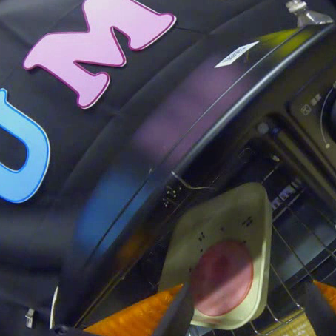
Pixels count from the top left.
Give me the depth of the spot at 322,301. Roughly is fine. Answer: 87 millimetres
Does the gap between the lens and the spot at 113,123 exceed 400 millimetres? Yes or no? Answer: yes
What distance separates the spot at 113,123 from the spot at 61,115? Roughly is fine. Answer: 160 millimetres
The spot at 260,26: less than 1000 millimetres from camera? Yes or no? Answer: yes
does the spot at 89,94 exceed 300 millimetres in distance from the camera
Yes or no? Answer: yes
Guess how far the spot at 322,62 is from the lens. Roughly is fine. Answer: 82 millimetres
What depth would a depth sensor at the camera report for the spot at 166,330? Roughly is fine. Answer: 88 millimetres
